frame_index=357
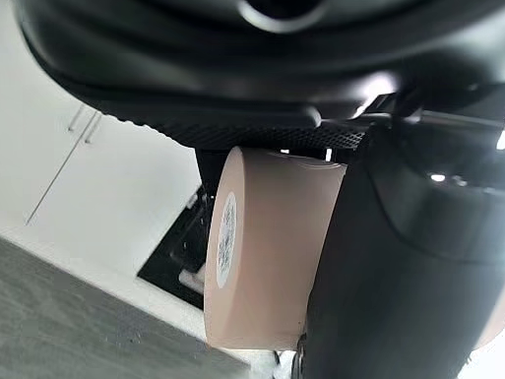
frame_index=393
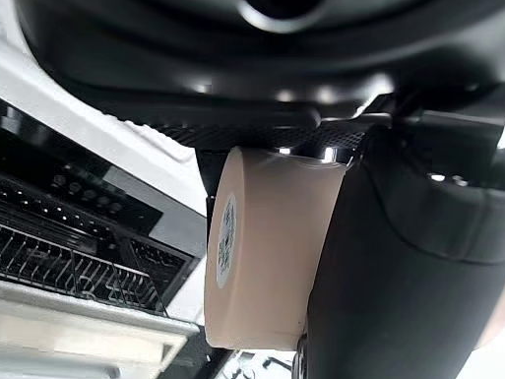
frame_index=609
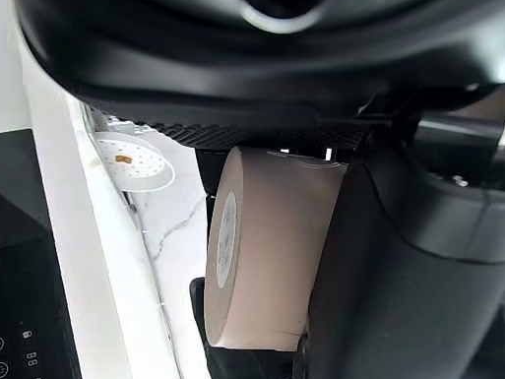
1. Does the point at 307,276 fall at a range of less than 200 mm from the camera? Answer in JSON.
{"estimate": true}
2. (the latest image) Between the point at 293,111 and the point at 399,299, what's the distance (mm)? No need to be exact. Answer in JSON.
{"estimate_mm": 45}
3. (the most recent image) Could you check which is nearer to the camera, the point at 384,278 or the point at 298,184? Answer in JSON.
{"estimate": "point at 384,278"}
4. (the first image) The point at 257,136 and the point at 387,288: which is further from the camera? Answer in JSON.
{"estimate": "point at 257,136"}
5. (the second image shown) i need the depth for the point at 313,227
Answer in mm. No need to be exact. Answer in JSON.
{"estimate_mm": 83}
